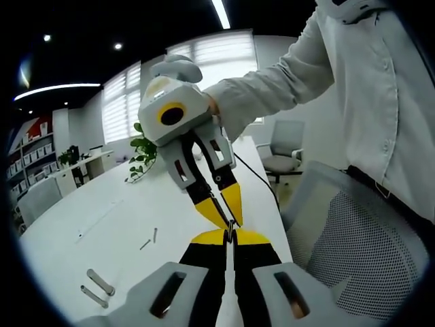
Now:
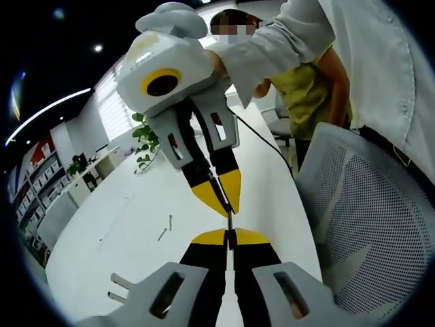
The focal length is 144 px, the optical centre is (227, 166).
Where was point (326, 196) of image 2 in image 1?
[310, 230]
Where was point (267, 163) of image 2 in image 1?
[256, 195]
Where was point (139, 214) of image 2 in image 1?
[124, 220]
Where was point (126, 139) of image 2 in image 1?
[121, 145]
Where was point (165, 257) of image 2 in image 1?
[146, 266]
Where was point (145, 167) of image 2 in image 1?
[137, 178]
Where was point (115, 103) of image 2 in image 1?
[120, 108]
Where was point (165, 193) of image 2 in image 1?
[153, 206]
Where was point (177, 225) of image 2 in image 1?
[161, 238]
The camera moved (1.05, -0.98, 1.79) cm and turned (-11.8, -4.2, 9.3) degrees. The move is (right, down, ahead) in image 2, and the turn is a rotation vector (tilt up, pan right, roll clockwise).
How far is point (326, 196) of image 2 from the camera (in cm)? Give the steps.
In image 1: (310, 230)
Lens distortion: too large to triangulate
Depth ≈ 22.8 cm
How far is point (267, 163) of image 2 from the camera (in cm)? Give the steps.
In image 1: (256, 195)
Lens distortion: small
Corrected for the turn = (256, 195) rotated by (11.8, 4.2, -9.3) degrees = (269, 159)
Shift in y = 159 − 163 = -4 px, too small to triangulate
Depth ≈ 42.9 cm
